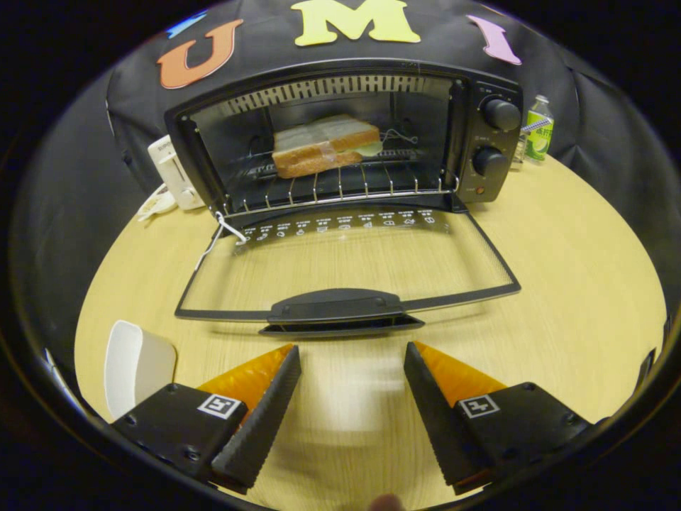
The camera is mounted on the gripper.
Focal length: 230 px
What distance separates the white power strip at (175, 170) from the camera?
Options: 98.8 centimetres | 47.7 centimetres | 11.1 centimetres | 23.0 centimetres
23.0 centimetres
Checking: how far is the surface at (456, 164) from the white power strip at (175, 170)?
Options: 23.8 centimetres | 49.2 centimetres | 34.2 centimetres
34.2 centimetres
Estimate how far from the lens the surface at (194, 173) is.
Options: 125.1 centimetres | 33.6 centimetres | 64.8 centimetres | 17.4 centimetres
17.4 centimetres
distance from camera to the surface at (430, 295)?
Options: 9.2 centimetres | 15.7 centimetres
15.7 centimetres
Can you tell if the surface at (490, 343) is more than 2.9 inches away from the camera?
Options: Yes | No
Yes
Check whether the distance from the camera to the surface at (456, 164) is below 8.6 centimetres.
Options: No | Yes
No
